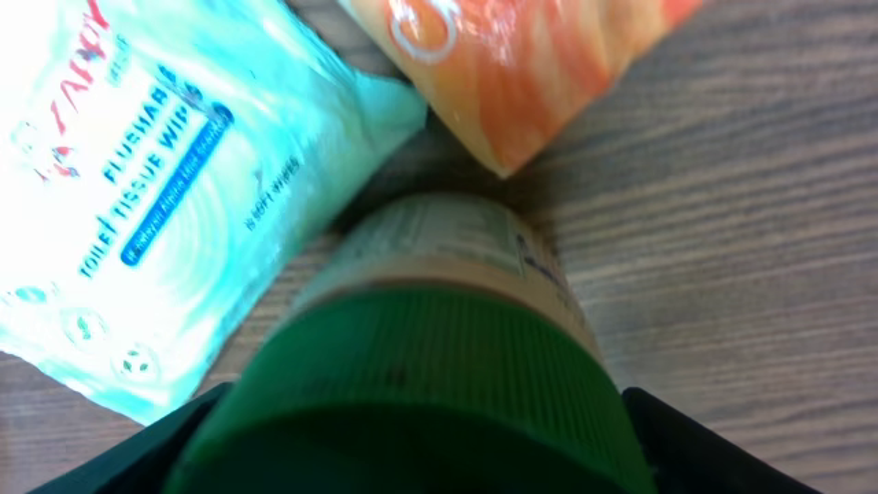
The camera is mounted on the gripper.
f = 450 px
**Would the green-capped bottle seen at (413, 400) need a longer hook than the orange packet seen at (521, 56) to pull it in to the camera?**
no

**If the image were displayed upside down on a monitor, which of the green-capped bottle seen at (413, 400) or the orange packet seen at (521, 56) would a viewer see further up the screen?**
the green-capped bottle

